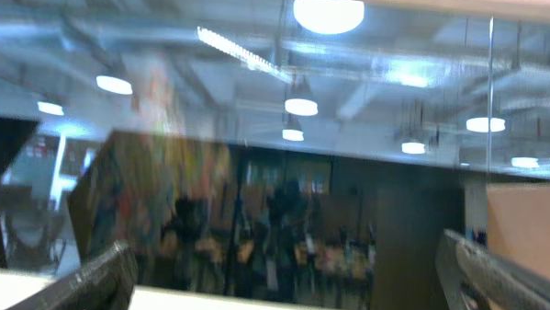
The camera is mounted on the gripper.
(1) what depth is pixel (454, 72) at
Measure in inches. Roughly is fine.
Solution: It's 76 inches away.
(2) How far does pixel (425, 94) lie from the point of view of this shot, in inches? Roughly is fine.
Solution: Around 79 inches.
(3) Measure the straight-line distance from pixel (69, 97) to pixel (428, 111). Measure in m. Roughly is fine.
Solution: Roughly 2.42 metres.
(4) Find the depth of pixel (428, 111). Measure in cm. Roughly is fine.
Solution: Close to 203 centimetres.
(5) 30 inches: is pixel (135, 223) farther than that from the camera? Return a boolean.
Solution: true
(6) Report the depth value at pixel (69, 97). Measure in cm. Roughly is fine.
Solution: Looks like 197 centimetres.
